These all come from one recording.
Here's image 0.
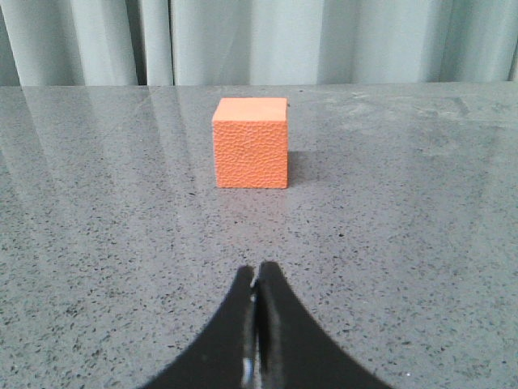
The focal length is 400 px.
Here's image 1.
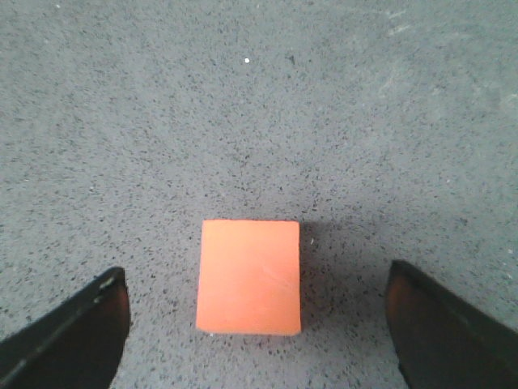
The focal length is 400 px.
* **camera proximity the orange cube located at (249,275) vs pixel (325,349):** the orange cube located at (249,275)
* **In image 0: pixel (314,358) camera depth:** 6.8 cm
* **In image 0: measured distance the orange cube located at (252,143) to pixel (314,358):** 25.5 cm
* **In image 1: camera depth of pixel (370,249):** 30.2 cm
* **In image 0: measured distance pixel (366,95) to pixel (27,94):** 51.0 cm
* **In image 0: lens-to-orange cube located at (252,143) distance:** 31.5 cm
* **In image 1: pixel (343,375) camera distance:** 26.7 cm
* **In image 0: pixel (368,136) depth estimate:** 43.3 cm
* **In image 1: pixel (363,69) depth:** 37.1 cm
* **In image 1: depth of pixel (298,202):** 31.7 cm
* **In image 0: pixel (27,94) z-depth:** 61.5 cm
